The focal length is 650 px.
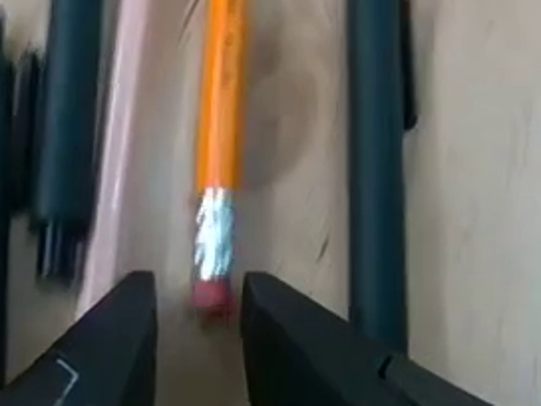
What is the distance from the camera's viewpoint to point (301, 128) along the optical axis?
4.92 inches

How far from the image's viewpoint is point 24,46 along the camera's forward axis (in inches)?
4.51

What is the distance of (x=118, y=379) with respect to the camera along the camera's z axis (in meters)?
0.066

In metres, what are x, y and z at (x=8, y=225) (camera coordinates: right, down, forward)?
(-0.044, 0.004, 0.103)

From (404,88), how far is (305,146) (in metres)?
0.023

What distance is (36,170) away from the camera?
104mm

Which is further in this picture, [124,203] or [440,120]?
[440,120]

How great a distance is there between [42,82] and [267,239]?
4.9 centimetres

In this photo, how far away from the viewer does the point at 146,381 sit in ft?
0.256

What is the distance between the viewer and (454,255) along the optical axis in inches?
4.97

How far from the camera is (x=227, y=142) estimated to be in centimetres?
11.5

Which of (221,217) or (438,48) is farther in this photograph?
(438,48)

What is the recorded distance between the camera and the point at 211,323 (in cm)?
11.1

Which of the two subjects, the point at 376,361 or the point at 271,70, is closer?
the point at 376,361

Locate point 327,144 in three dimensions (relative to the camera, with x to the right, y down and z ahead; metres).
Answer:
(0.010, -0.011, 0.126)

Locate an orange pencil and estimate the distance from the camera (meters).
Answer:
[225,50], 0.118 meters

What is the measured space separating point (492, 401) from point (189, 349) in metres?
0.054

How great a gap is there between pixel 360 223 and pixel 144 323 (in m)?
0.051
